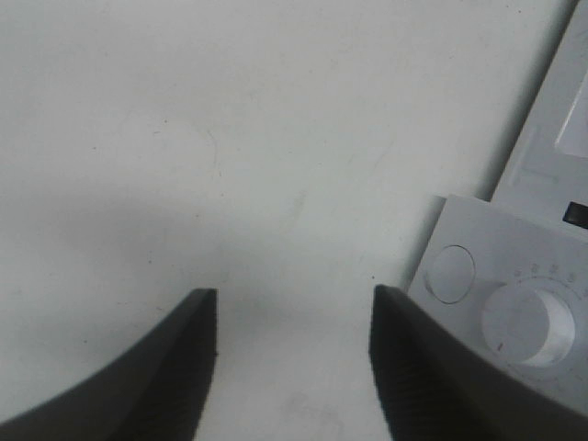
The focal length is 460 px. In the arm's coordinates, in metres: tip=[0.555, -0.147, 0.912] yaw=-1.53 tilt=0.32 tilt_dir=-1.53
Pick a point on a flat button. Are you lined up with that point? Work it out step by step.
Flat button: pixel (452, 274)
Where the gripper would land: (202, 163)
Error right in the picture ≈ 0.143 m
Error up in the picture ≈ -0.070 m
Picture right, in the arm's axes = (cos(yaw), sin(yaw)) = (cos(-1.53), sin(-1.53)) = (0.041, -0.999)
Picture up, in the arm's axes = (-sin(yaw), cos(yaw)) = (0.999, 0.041)
Move = error right × picture right + error up × picture up = 0.143 × (0.041, -0.999) + (-0.070) × (0.999, 0.041) = (-0.064, -0.146) m
Goal = tip + move = (0.555, -0.147) + (-0.064, -0.146) = (0.491, -0.293) m
Length of the move = √((-0.064)² + (-0.146)²) = 0.159 m
Lined up (within 0.02 m)? 0.159 ≥ 0.02, so no
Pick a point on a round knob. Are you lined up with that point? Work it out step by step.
Round knob: pixel (525, 323)
Where the gripper would land: (202, 163)
Error right in the picture ≈ 0.128 m
Error up in the picture ≈ -0.055 m
Picture right, in the arm's axes = (cos(yaw), sin(yaw)) = (cos(-1.53), sin(-1.53)) = (0.041, -0.999)
Picture up, in the arm's axes = (-sin(yaw), cos(yaw)) = (0.999, 0.041)
Move = error right × picture right + error up × picture up = 0.128 × (0.041, -0.999) + (-0.055) × (0.999, 0.041) = (-0.050, -0.130) m
Goal = tip + move = (0.555, -0.147) + (-0.050, -0.130) = (0.505, -0.277) m
Length of the move = √((-0.050)² + (-0.130)²) = 0.139 m
Lined up (within 0.02 m)? 0.139 ≥ 0.02, so no
